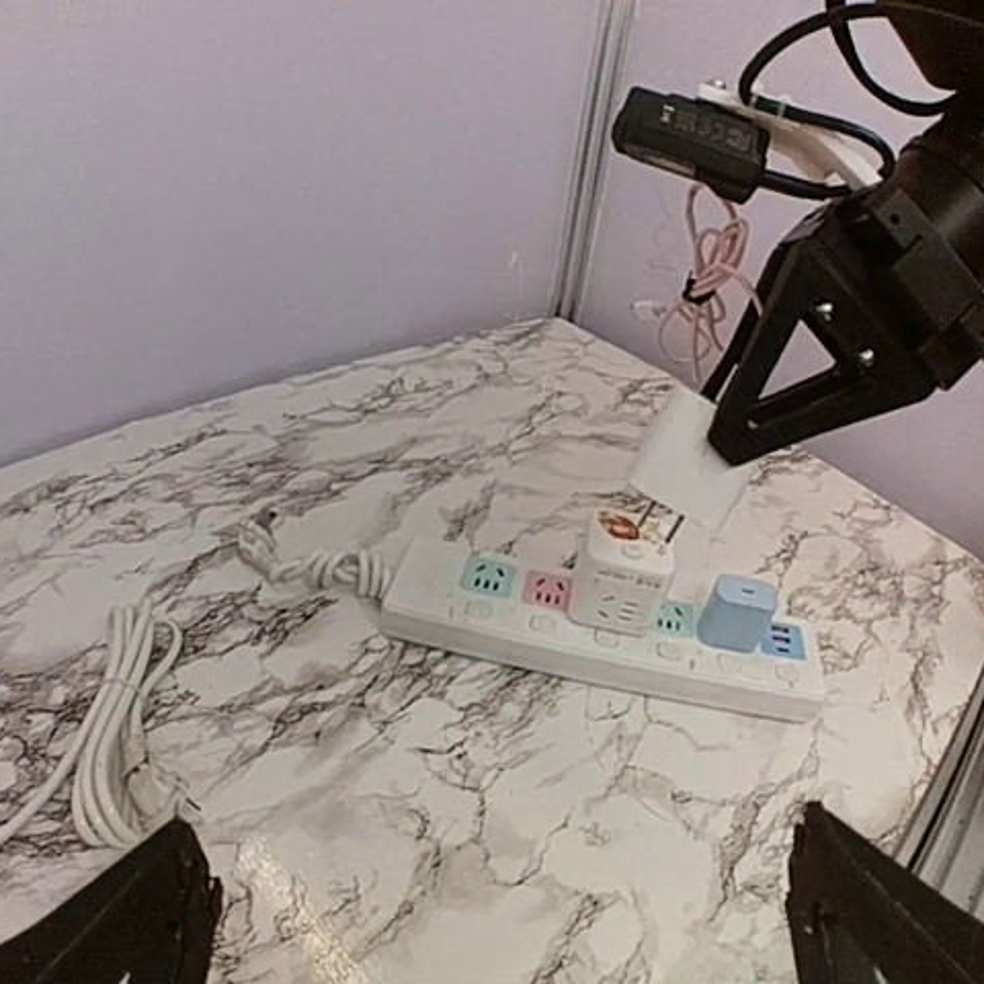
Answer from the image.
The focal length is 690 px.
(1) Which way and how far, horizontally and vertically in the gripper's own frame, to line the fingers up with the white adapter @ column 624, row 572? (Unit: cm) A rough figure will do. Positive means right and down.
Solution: 8, 12
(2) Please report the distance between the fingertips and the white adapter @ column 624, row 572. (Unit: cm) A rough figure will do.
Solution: 32
